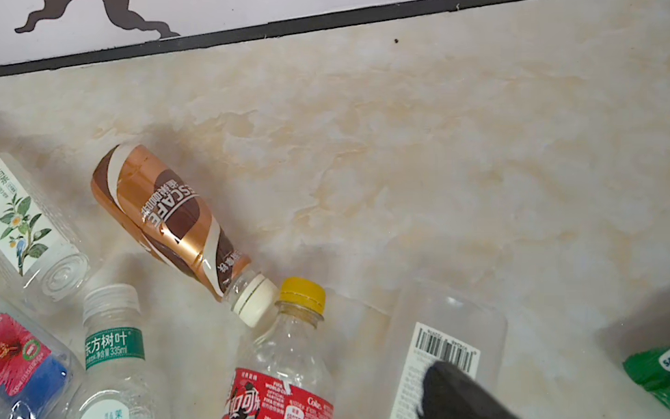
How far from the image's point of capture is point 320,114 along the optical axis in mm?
431

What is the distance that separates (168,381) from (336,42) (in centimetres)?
32.9

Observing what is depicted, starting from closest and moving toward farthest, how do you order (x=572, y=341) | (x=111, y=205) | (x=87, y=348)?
1. (x=87, y=348)
2. (x=111, y=205)
3. (x=572, y=341)

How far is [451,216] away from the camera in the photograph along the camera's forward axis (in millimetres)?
395

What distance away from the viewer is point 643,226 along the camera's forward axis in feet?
1.305

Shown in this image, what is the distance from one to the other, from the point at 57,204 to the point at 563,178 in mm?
418

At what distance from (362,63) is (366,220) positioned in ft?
0.502

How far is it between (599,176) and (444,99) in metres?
0.117

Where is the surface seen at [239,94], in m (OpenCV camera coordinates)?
(-0.092, -0.105, 0.438)

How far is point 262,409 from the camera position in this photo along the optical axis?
0.276 meters

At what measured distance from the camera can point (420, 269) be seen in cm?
37.7

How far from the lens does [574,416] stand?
346 mm

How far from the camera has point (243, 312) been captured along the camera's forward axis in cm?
33.1

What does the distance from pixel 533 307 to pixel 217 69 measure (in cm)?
31.7

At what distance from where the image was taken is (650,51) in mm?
464

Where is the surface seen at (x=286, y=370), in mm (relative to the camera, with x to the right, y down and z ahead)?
(-31, 86, 288)

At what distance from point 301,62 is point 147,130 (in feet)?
0.550

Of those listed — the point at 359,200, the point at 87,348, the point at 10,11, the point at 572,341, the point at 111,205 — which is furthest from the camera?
the point at 10,11

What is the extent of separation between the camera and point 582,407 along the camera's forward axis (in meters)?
0.348

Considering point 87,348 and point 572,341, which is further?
point 572,341

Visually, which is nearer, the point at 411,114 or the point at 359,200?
the point at 359,200

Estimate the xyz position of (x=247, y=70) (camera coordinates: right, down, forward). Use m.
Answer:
(-0.087, -0.132, 0.451)

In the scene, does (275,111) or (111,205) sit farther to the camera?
(275,111)
